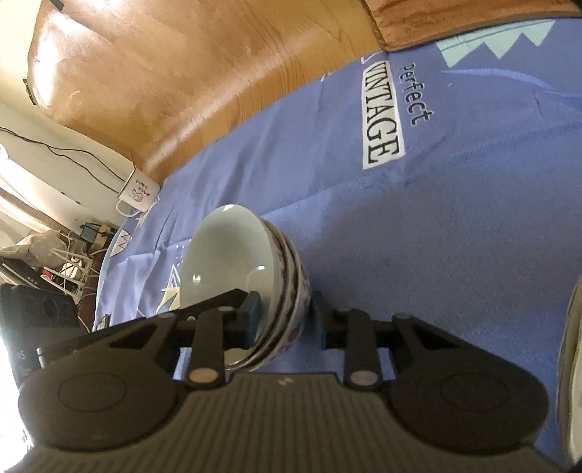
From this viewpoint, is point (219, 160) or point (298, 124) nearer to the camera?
point (298, 124)

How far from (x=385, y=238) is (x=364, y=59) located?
256mm

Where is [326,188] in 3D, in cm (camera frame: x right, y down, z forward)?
(3.4, -3.4, 20.4)

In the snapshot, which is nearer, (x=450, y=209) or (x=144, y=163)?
(x=450, y=209)

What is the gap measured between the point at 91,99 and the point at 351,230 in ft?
2.156

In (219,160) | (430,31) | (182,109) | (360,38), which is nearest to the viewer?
(430,31)

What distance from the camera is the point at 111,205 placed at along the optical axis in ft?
2.477

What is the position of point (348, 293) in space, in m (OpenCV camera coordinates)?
(0.038, 0.035, 0.149)

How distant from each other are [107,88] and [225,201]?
449mm

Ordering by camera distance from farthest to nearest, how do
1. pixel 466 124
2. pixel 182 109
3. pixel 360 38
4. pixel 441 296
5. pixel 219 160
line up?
pixel 182 109, pixel 219 160, pixel 360 38, pixel 466 124, pixel 441 296

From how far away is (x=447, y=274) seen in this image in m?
0.113

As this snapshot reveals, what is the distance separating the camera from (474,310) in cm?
9.6

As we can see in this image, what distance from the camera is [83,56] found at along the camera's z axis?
1.162 feet

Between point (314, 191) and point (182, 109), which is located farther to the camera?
point (182, 109)

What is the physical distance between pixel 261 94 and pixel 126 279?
41.3 centimetres

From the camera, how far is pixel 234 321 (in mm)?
96

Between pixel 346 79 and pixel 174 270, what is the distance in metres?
0.312

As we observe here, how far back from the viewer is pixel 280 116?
1.087 ft

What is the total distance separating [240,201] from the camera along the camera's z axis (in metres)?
0.283

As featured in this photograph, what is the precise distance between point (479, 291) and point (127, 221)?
28.61 inches

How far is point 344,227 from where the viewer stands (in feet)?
0.567

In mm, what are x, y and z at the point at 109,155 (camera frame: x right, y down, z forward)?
(-518, -232, 670)

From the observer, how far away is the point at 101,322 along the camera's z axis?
0.474m
